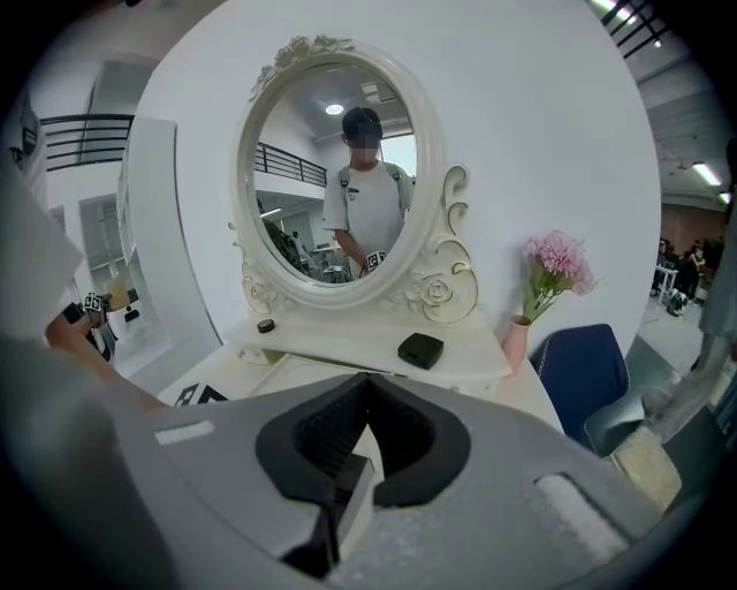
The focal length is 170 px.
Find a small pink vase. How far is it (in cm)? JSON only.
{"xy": [515, 341], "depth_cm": 27.5}
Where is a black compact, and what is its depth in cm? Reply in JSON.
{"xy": [420, 350], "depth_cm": 28.3}
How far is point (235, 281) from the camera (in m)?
0.539
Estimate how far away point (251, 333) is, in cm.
44.4
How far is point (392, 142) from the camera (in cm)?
28.0
